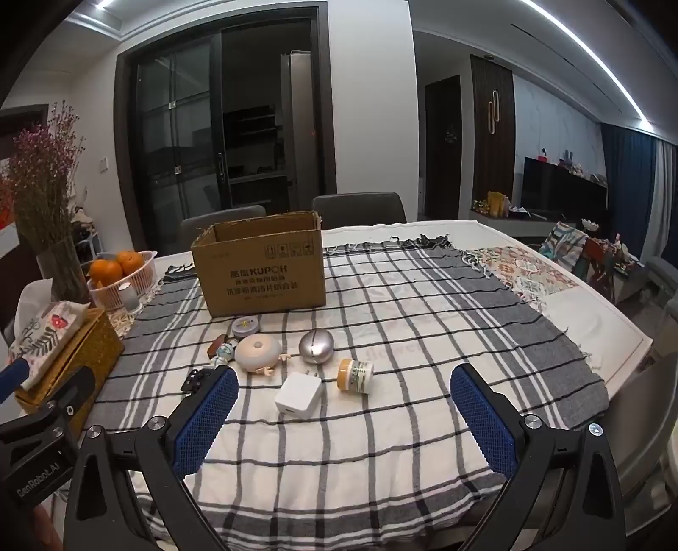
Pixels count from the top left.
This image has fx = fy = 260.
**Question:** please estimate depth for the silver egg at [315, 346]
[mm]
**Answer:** 360mm

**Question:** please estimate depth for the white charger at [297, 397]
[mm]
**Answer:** 289mm

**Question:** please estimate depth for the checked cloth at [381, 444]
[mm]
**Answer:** 250mm

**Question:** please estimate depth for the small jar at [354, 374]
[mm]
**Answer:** 301mm

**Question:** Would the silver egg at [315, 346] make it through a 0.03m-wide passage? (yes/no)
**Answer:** no

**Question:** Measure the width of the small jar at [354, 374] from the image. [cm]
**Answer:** 4.1cm

